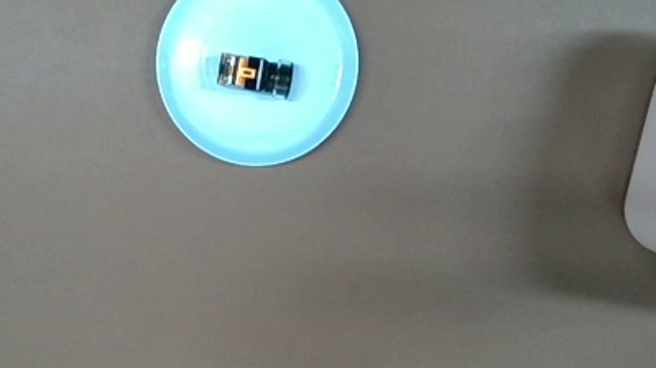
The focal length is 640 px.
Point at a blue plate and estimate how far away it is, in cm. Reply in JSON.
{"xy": [257, 9], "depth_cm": 58.7}
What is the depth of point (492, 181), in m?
0.614
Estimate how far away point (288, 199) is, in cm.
62.2
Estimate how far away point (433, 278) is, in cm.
63.1
